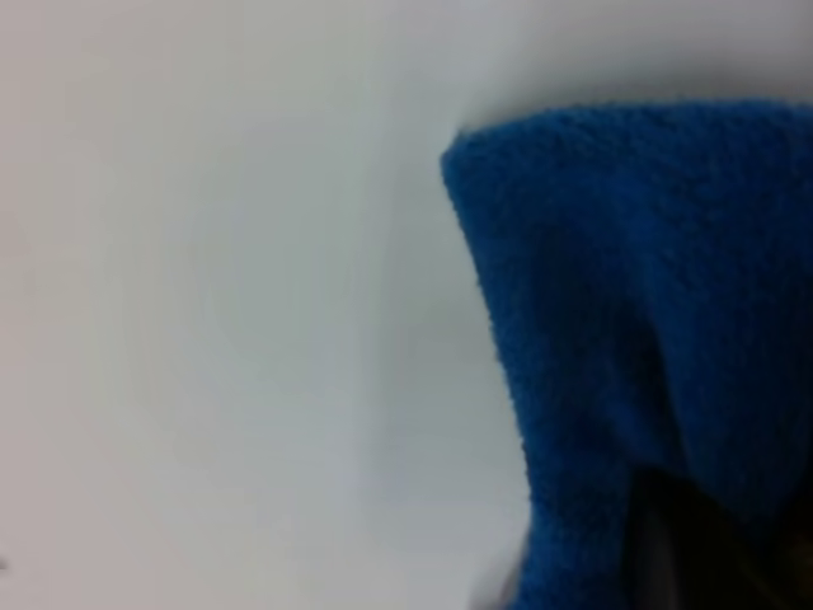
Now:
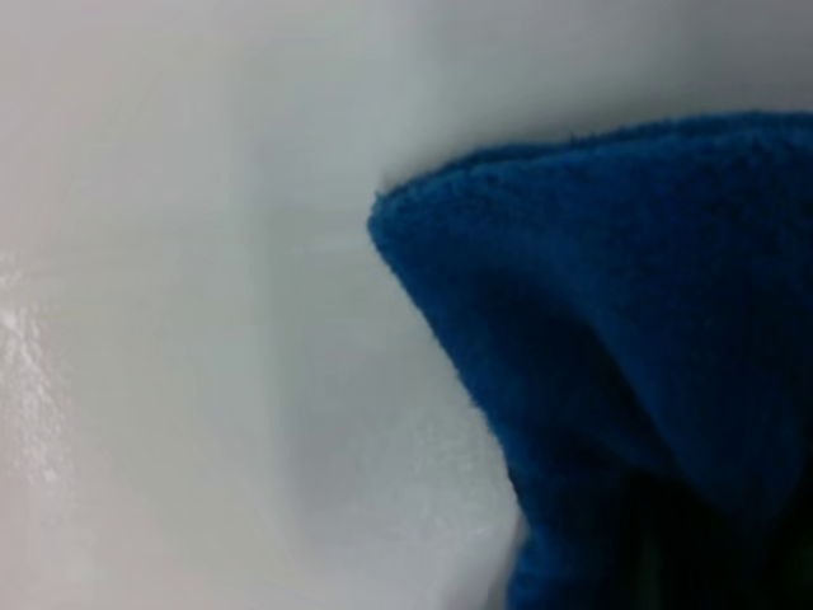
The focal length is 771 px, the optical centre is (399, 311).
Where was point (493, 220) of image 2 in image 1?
moved
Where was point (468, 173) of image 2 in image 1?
moved
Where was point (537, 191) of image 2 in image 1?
moved
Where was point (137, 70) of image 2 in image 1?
out of view
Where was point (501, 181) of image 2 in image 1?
moved
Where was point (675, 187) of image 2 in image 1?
moved
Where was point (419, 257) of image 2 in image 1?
moved
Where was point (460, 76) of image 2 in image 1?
out of view
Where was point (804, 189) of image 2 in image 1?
out of view
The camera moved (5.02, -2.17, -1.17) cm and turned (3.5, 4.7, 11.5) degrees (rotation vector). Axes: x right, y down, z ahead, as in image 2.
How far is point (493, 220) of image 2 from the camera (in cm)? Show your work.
Match in image 1: it moved, so can't triangulate
Estimated depth ≈ 11.6 cm
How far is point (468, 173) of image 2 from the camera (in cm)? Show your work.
Match in image 1: it moved, so can't triangulate
Estimated depth ≈ 11.5 cm
